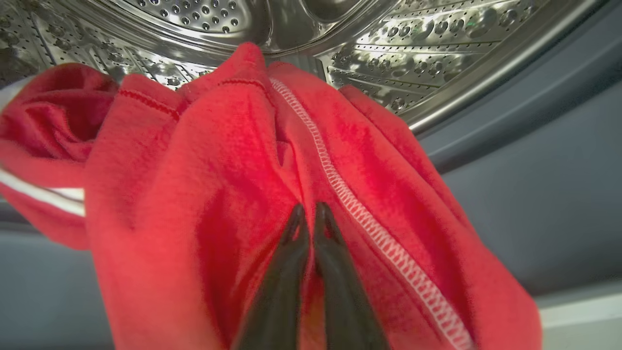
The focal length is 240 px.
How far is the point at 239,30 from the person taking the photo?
11.64 inches

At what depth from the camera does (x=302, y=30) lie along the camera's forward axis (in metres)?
0.30

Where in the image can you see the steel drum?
[388, 49]

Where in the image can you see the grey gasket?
(534, 146)
